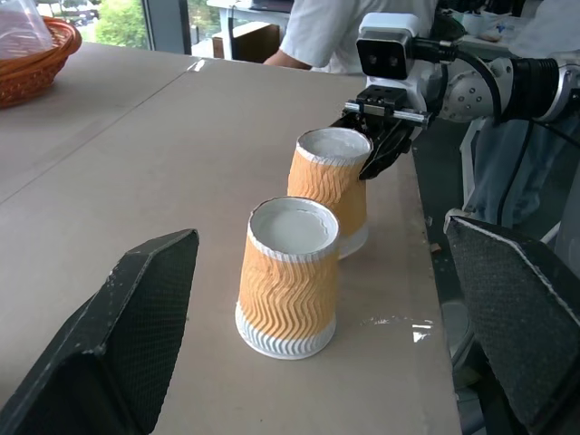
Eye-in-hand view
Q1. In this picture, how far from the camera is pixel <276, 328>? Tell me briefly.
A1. 8.7 inches.

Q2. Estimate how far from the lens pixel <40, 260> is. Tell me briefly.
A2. 11.2 inches, roughly.

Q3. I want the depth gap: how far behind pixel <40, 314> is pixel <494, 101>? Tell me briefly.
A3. About 3.9 inches.

